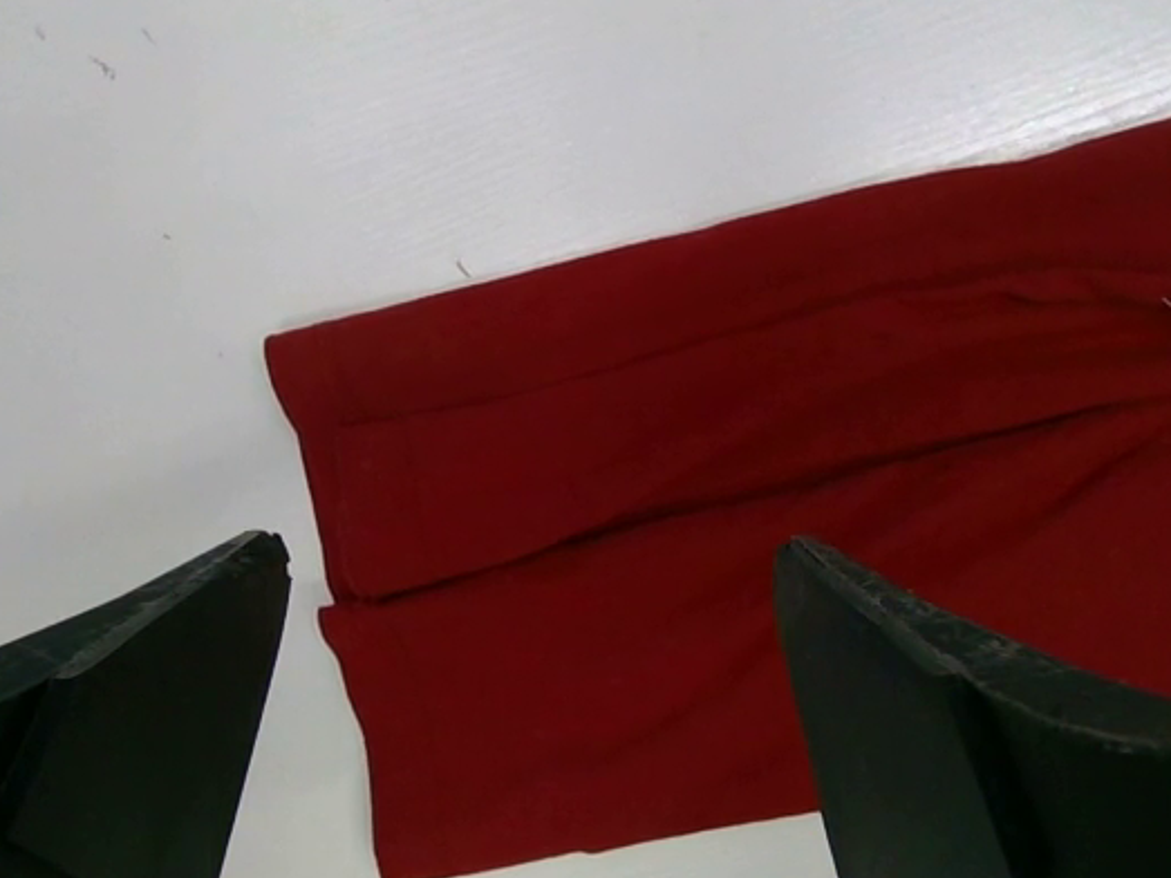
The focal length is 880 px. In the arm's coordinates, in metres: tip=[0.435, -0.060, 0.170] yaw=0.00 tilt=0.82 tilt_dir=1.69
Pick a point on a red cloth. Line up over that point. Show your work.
Red cloth: at (988, 379)
Spot straight below the gripper: (603, 462)
Error right in the picture ≈ 0.123 m
Error up in the picture ≈ 0.026 m
Picture right, in the arm's axes = (cos(yaw), sin(yaw)) = (cos(0.00), sin(0.00)) = (1.000, 0.000)
Picture up, in the arm's axes = (-sin(yaw), cos(yaw)) = (0.000, 1.000)
Move = error right × picture right + error up × picture up = 0.123 × (1.000, 0.000) + 0.026 × (0.000, 1.000) = (0.123, 0.026) m
Goal = tip + move = (0.435, -0.060) + (0.123, 0.026) = (0.558, -0.034) m
Distance to move = √(0.123² + 0.026²) = 0.126 m
Lined up before the move (within 0.02 m)? 0.126 ≥ 0.02, so no
